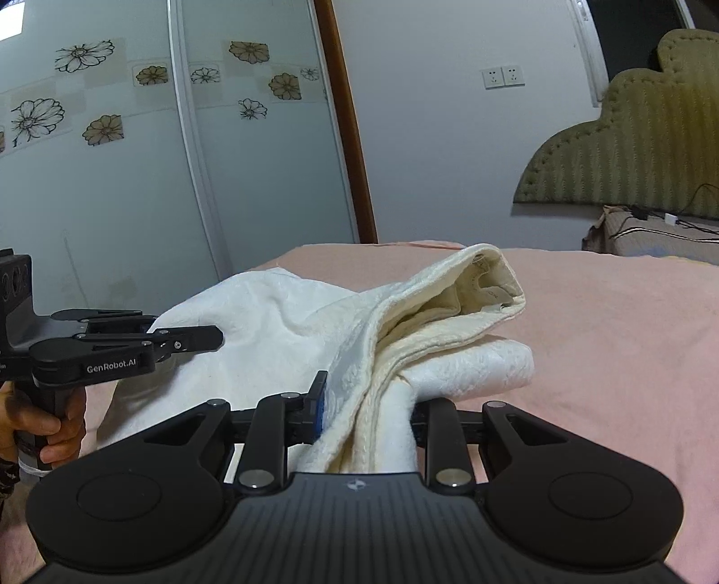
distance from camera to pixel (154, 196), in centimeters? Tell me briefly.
Relative to the camera, pixel (154, 196) sits at a depth of 83.9 cm.
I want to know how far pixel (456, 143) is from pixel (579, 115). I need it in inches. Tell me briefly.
Pixel (456, 143) and pixel (579, 115) sit about 22.2 in from each other.
